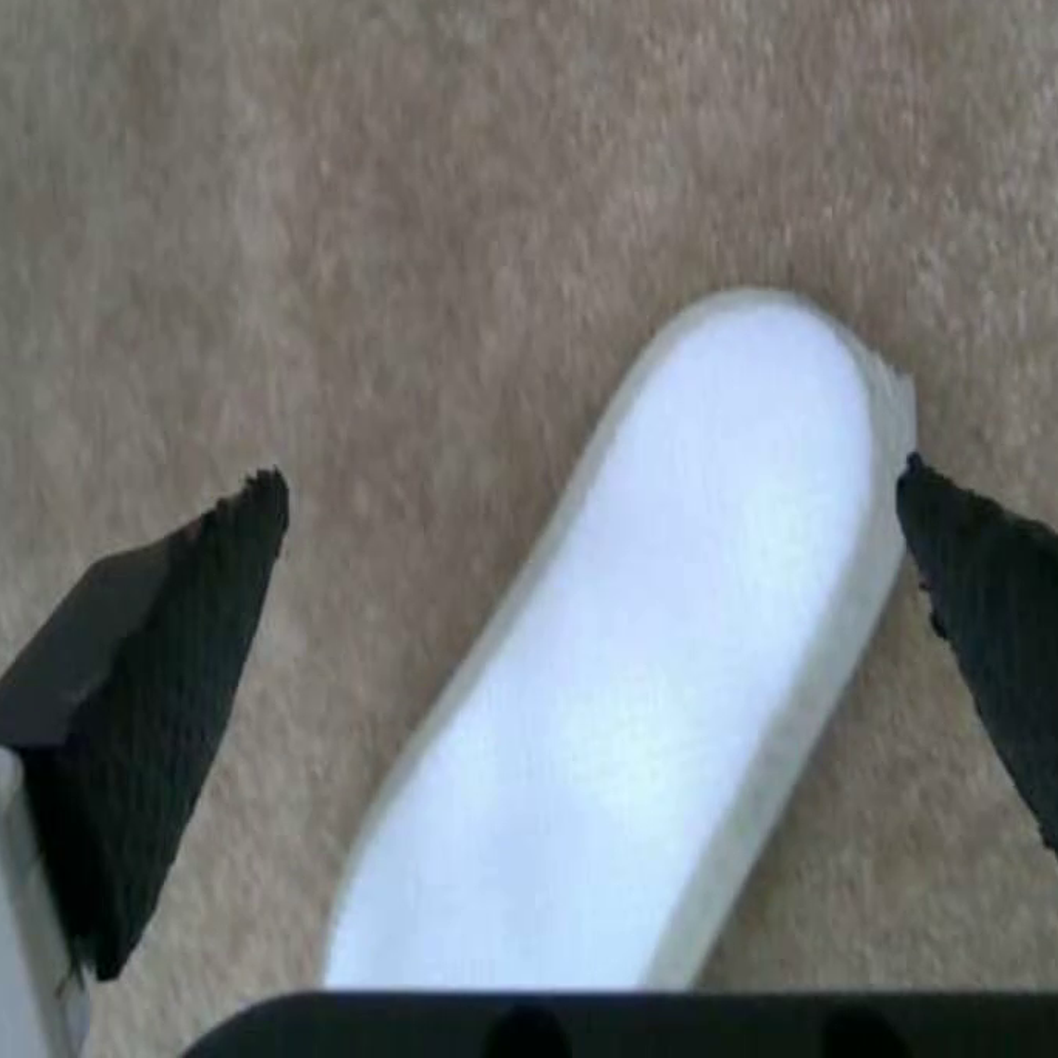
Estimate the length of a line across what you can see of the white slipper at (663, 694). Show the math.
Actual size ≈ 9.8 cm
Edge pixels: (498, 609), (801, 766)
Size in pixels = √((801 - 498)² + (766 - 609)²) = 341 px
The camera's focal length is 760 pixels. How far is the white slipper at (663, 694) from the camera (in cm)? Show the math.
Depth = focal length · actual size / size in pixels = 760 · 9.8 / 341 = 21.8 cm
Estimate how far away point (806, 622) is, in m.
0.20
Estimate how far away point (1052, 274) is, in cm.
18.9
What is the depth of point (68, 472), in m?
0.35
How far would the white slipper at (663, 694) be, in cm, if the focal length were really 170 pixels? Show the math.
Depth = focal length · actual size / size in pixels = 170 · 9.8 / 341 = 4.9 cm
